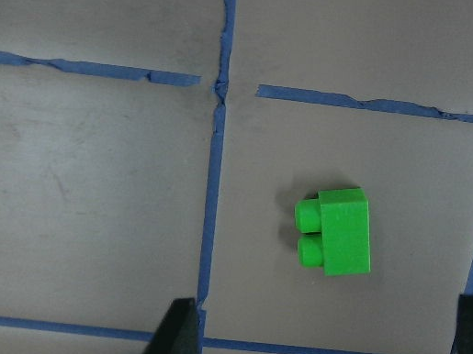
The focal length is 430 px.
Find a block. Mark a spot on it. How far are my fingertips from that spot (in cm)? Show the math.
Where the fingertips would meet: pixel (324, 305), depth ≈ 16.0 cm
Block: pixel (332, 220), depth ≈ 33.5 cm
Forward = object depth − fingertip depth = 33.5 − 16.0 = 17.5 cm
Right of the fingertips ≈ 2.0 cm
Down from the fingertips ≈ -0.4 cm
Distance = √(forward² + right² + down²) = √(17.5² + 2.0² + (-0.4)²) = 17.6 cm
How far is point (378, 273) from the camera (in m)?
0.39
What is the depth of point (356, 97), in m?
0.34
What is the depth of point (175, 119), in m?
0.35
